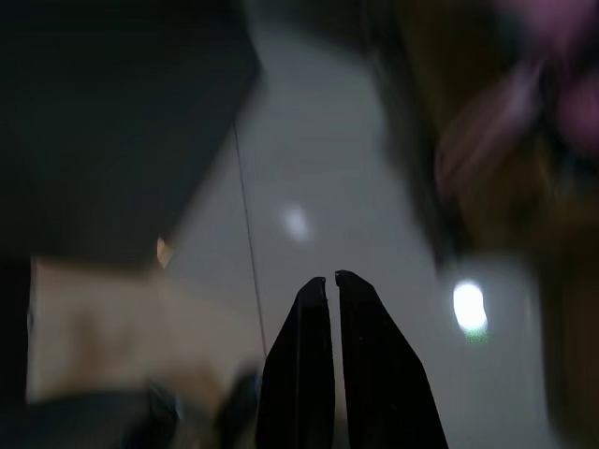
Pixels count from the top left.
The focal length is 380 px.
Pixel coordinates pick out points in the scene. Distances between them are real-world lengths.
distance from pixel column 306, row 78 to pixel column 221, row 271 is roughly 46.6 cm
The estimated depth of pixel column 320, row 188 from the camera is 78.6 cm.
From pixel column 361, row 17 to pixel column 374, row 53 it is 10.5 cm.
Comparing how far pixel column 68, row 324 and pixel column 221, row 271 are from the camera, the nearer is pixel column 221, row 271.
